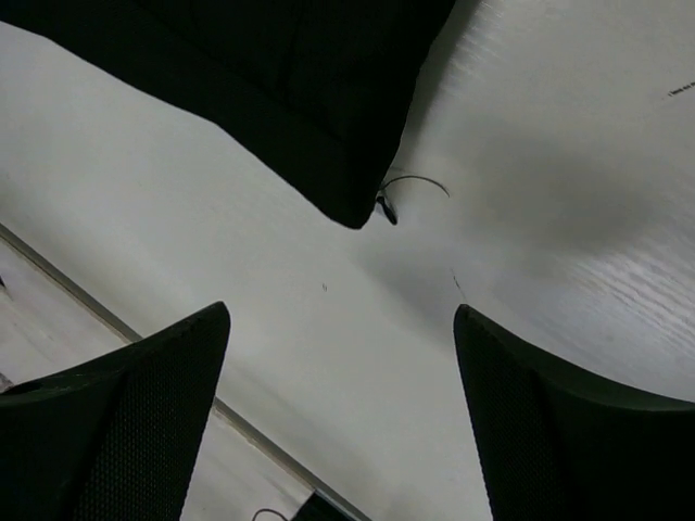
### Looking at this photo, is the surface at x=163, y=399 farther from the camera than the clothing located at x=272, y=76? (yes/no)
No.

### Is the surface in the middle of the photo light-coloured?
Yes, it is.

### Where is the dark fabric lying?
The dark fabric is lying on a pale, flat surface.

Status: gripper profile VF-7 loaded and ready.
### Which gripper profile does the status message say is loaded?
VF-7

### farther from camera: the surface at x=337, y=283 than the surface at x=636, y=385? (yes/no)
Yes.

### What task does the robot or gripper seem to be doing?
It seems to be reaching toward a piece of dark fabric to handle it.

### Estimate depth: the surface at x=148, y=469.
About 0.092 m.

